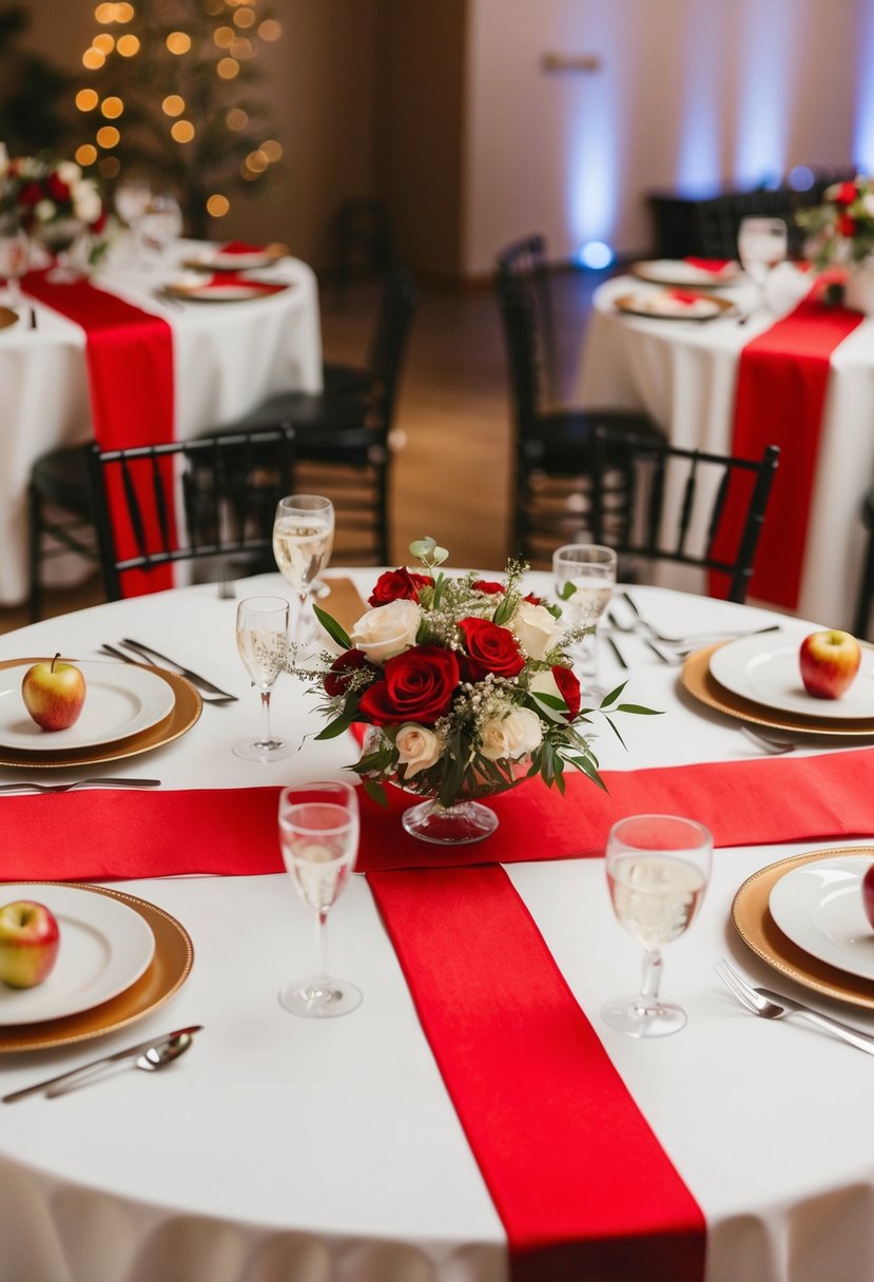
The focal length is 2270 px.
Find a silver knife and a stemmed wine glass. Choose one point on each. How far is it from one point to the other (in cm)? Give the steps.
Silver knife: at (178, 666), depth ≈ 274.3 cm
Stemmed wine glass: at (318, 882), depth ≈ 214.1 cm
Gap in the image plane ≈ 28.1 cm
Depth gap = 274.3 - 214.1 = 60.2 cm
Distance = sqrt(gap in the image plane^2 + depth gap^2) = sqrt(28.1^2 + 60.2^2) = 66.4 cm
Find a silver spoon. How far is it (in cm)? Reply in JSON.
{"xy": [141, 1062], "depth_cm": 213.7}
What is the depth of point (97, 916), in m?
2.257
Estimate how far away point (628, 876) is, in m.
2.136
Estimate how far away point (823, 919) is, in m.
2.281
